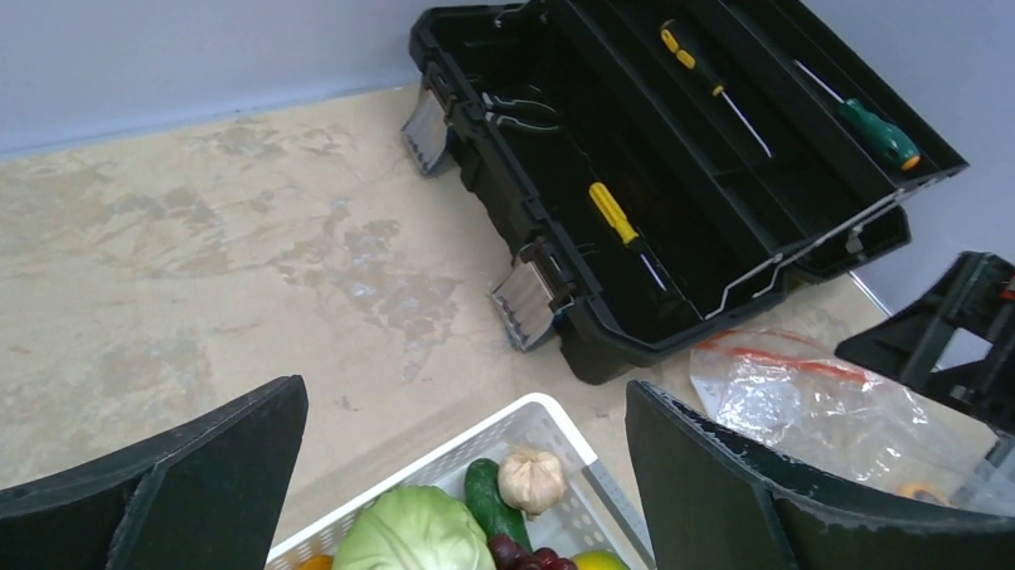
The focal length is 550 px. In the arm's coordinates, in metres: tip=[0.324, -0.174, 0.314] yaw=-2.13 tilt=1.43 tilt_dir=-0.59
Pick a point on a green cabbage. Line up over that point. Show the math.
Green cabbage: pixel (411, 556)
Going straight down, the gripper lands at: (392, 528)
Offset right in the picture ≈ 0.010 m
Offset up in the picture ≈ -0.016 m
Picture right, in the arm's axes = (cos(yaw), sin(yaw)) = (cos(-2.13), sin(-2.13)) = (-0.531, -0.848)
Picture up, in the arm's axes = (-sin(yaw), cos(yaw)) = (0.848, -0.531)
Move = offset right × picture right + offset up × picture up = 0.010 × (-0.531, -0.848) + (-0.016) × (0.848, -0.531) = (-0.019, 0.000) m
Goal = tip + move = (0.324, -0.174) + (-0.019, 0.000) = (0.305, -0.174) m
Distance to move = √((-0.019)² + 0.000²) = 0.019 m
Lined up to begin with (within 0.02 m)? 0.019 < 0.02, so yes
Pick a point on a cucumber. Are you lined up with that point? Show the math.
Cucumber: pixel (500, 519)
Going straight down, the gripper lands at: (392, 528)
Offset right in the picture ≈ 0.080 m
Offset up in the picture ≈ 0.023 m
Picture right, in the arm's axes = (cos(yaw), sin(yaw)) = (cos(-2.13), sin(-2.13)) = (-0.531, -0.848)
Picture up, in the arm's axes = (-sin(yaw), cos(yaw)) = (0.848, -0.531)
Move = offset right × picture right + offset up × picture up = 0.080 × (-0.531, -0.848) + 0.023 × (0.848, -0.531) = (-0.023, -0.080) m
Goal = tip + move = (0.324, -0.174) + (-0.023, -0.080) = (0.301, -0.254) m
Distance to move = √((-0.023)² + (-0.080)²) = 0.083 m
Lined up (within 0.02 m)? 0.083 ≥ 0.02, so no
